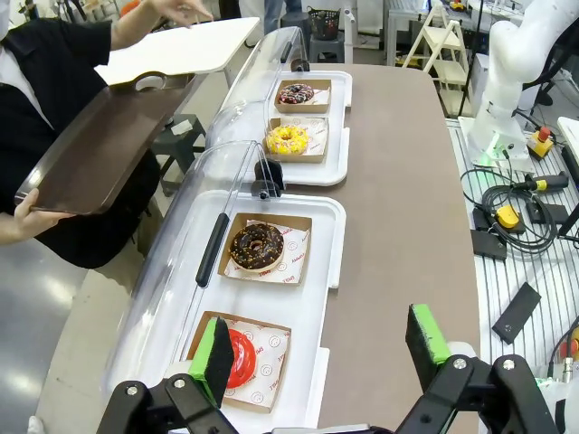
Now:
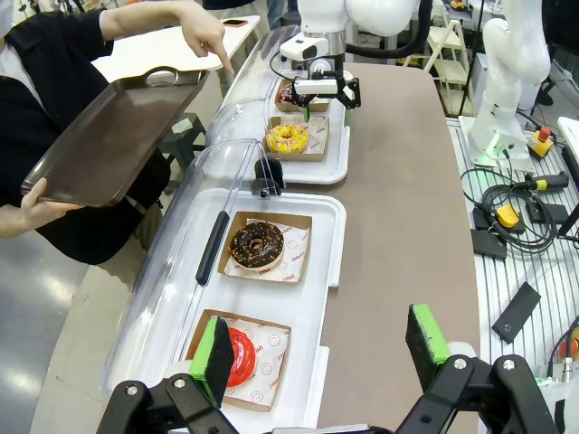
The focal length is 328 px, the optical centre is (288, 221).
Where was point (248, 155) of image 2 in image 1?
[248, 156]
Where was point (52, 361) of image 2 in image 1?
[53, 362]
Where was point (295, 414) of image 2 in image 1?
[295, 415]
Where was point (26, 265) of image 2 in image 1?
[27, 267]
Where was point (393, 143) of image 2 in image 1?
[393, 144]
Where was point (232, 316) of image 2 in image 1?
[232, 317]
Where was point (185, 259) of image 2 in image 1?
[185, 260]
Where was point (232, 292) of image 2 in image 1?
[232, 294]
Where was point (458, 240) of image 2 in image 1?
[457, 241]
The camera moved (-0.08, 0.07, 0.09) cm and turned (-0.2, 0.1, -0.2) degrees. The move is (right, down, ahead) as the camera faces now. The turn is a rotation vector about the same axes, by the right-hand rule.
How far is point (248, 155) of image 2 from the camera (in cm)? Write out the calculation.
In image 1: (248, 156)
Lens distortion: small
Without the rotation = (248, 156) rotated by (0.2, -0.1, 0.2) degrees = (248, 155)
Parallax in x = 248 - 248 = 0 px, too small to triangulate
Depth ≈ 49.3 cm
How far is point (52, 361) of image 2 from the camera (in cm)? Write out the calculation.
In image 1: (53, 362)
Lens distortion: too large to triangulate
Depth ≈ 130.9 cm
